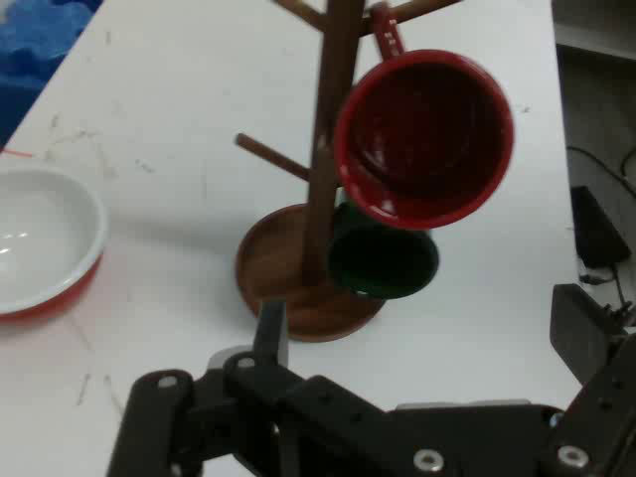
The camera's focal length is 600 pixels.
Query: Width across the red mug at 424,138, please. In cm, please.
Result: approximately 9.4 cm
